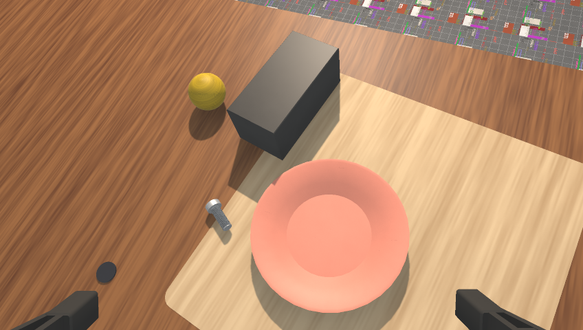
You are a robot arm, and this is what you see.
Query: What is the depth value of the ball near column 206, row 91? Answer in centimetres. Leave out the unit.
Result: 41.8
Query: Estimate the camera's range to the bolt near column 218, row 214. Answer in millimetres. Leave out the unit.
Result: 377
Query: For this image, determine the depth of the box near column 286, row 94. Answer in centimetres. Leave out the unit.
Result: 37.9
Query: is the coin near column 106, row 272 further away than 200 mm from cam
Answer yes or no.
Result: yes
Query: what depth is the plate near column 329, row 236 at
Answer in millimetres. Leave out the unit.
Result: 359
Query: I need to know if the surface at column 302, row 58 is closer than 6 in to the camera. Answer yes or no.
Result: no
